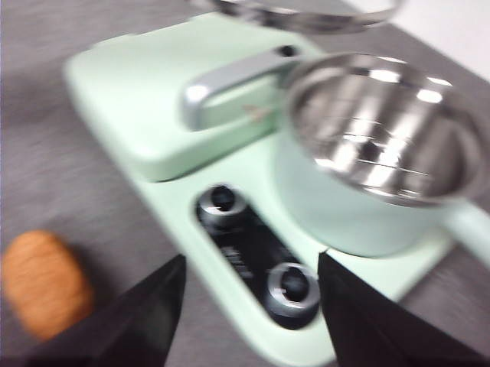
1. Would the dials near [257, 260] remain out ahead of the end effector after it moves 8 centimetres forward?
yes
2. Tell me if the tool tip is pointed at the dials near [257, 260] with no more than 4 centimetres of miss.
no
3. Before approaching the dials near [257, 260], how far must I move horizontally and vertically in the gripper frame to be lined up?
right 0.4 centimetres, then down 8.2 centimetres
